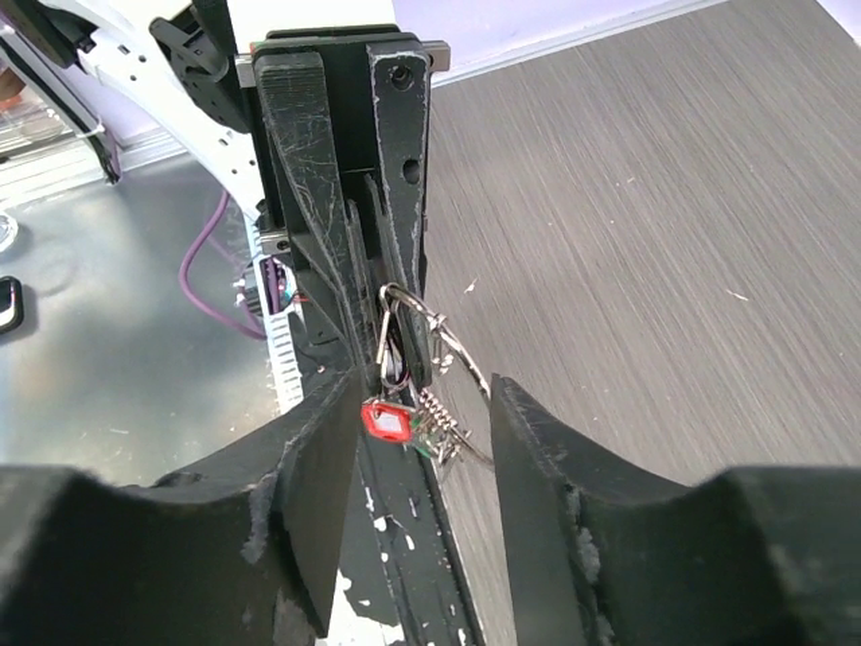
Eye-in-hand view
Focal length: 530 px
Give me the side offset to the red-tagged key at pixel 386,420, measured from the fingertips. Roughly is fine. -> left: 2 cm
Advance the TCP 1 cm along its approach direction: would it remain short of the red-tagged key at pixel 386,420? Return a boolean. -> true
